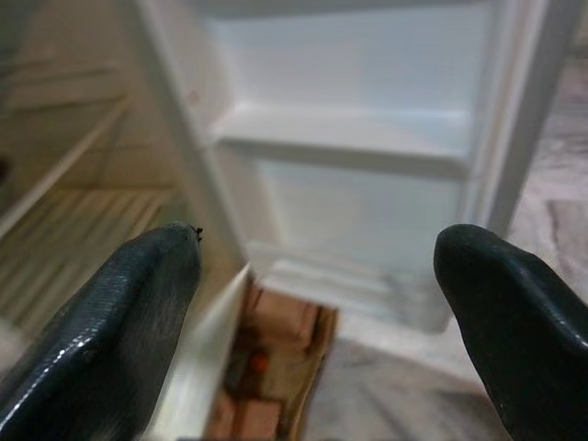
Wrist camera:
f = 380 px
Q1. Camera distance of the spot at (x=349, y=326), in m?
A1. 0.948

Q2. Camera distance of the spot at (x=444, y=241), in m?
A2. 0.099

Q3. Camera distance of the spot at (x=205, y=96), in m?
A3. 0.479

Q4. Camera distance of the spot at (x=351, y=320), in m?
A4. 0.958

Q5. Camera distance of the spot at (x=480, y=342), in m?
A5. 0.082

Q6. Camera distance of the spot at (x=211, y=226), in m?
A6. 0.554

